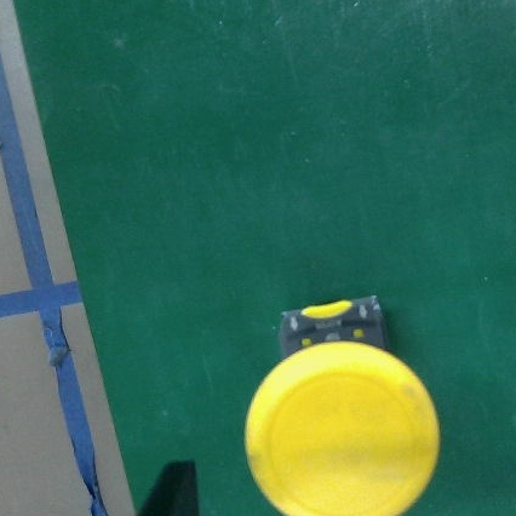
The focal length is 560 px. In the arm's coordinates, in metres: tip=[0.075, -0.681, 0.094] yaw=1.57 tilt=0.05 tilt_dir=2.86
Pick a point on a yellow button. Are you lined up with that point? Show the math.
Yellow button: pixel (343, 430)
Spot straight below the gripper: (364, 470)
Error right in the image ≈ -0.007 m
Error up in the image ≈ 0.017 m
Image right, in the arm's axes = (cos(yaw), sin(yaw)) = (cos(1.57), sin(1.57)) = (0.001, 1.000)
Image up, in the arm's axes = (-sin(yaw), cos(yaw)) = (-1.000, 0.001)
Move = error right × image right + error up × image up = -0.007 × (0.001, 1.000) + 0.017 × (-1.000, 0.001) = (-0.017, -0.007) m
Goal = tip + move = (0.075, -0.681) + (-0.017, -0.007) = (0.058, -0.688) m
Length of the move = √((-0.017)² + (-0.007)²) = 0.018 m
Lined up (within 0.02 m)? 0.018 < 0.02, so yes
